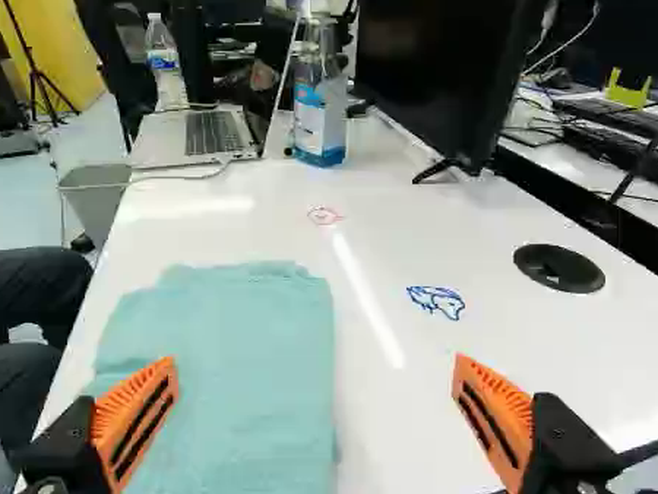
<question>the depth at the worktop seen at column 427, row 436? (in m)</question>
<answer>approx. 0.230 m</answer>
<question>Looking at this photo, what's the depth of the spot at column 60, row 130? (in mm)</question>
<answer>approx. 3257 mm</answer>
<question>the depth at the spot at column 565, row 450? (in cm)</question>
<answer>approx. 10.4 cm</answer>
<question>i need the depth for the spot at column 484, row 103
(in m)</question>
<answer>approx. 0.471 m</answer>
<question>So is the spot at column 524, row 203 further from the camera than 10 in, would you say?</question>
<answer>yes</answer>
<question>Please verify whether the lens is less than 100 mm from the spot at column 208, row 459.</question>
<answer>no</answer>
